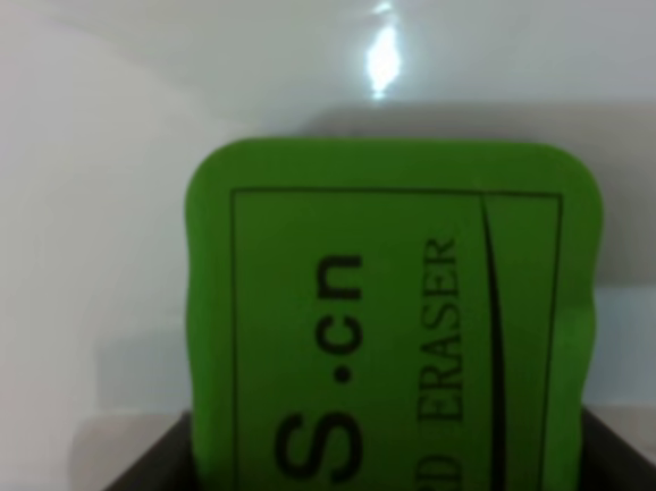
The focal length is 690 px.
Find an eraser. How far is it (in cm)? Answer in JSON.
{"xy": [392, 350], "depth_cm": 8.6}
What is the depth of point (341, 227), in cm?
8.3
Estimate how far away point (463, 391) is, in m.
0.087
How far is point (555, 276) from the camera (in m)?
0.085
